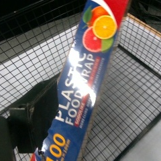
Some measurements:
camera proximity the basket at [145, 63] vs the box at [87, 77] = the box
measured depth of the surface at [84, 111] = 16.3 cm
how much farther the surface at [126, 55] is than the surface at [97, 51] = 16.8 cm
distance from the box at [87, 77] to the basket at [145, 63] = 21.1 cm
proximity winner the surface at [109, 139] vs the surface at [112, 69] = the surface at [109, 139]
sensor-to-surface at [49, 146] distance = 16.8 cm
viewer distance to the surface at [81, 113] = 16.4 cm
